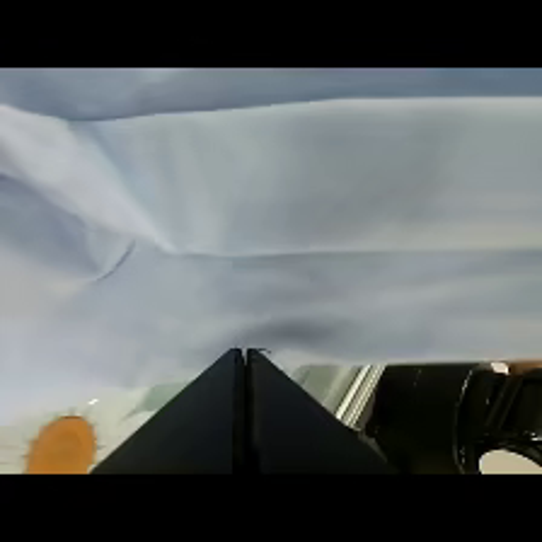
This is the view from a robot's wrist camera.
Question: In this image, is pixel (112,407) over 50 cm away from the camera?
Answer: no

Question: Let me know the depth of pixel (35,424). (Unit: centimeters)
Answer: 27.1 cm

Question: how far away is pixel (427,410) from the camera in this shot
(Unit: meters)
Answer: 0.479 m

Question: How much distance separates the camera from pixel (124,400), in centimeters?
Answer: 31.0 cm

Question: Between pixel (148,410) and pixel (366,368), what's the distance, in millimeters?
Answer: 238 mm

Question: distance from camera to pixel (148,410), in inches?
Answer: 12.8 in

